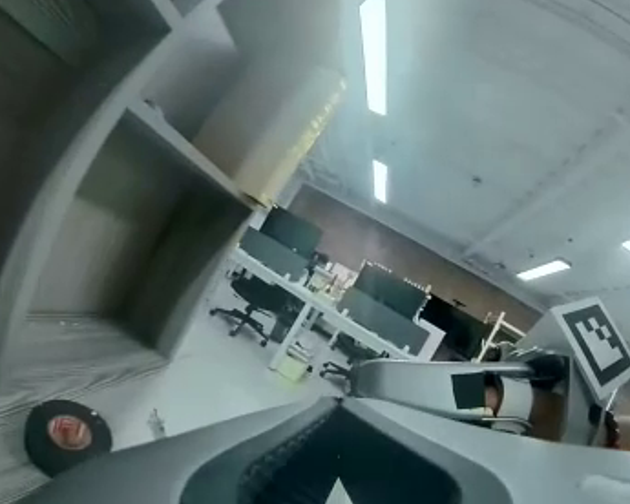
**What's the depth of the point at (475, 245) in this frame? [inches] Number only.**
157.8

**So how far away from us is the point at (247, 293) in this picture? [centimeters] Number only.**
282.5

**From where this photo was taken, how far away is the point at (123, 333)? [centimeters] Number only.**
37.2

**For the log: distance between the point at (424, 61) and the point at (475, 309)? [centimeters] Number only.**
396.4

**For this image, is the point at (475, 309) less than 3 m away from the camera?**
no

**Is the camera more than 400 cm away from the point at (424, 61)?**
no

